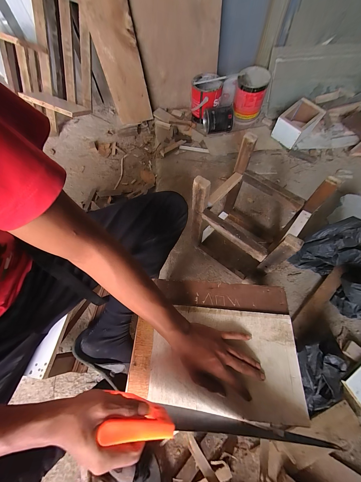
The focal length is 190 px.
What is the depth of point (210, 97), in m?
0.890
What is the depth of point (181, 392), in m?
0.373
